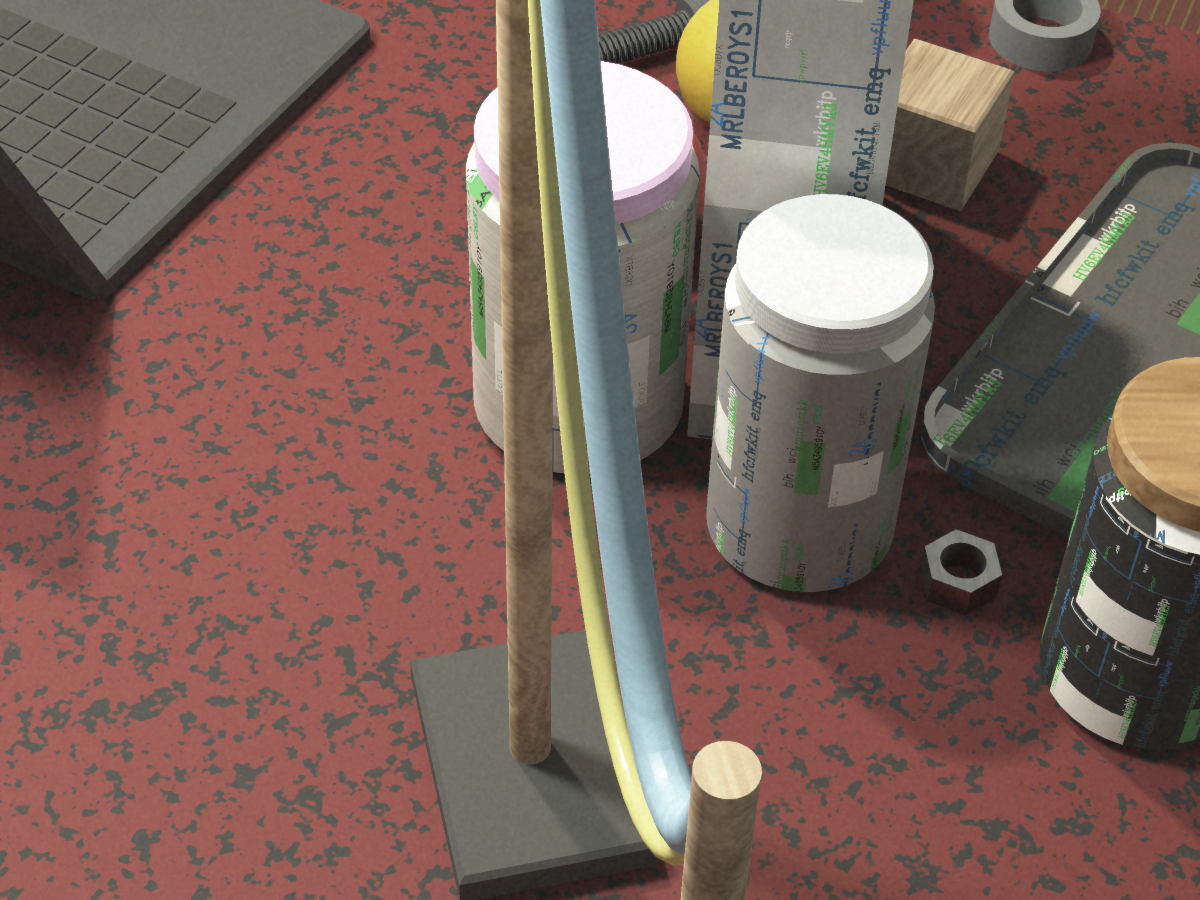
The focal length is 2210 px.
distance from camera to point x=1155, y=243: 0.935 metres.
less depth (point x=1055, y=637 vs the block near x=946, y=123): Point x=1055, y=637.
depth reading for the nut near x=965, y=557: 0.815 metres.
camera range to the jar near x=818, y=390: 0.724 metres.
sensor-to-point x=653, y=270 distance: 0.771 metres.
the jar near x=818, y=390 to the nut near x=965, y=557 dist: 0.125 metres.
which farther point x=374, y=239 vs point x=1153, y=674: Point x=374, y=239.
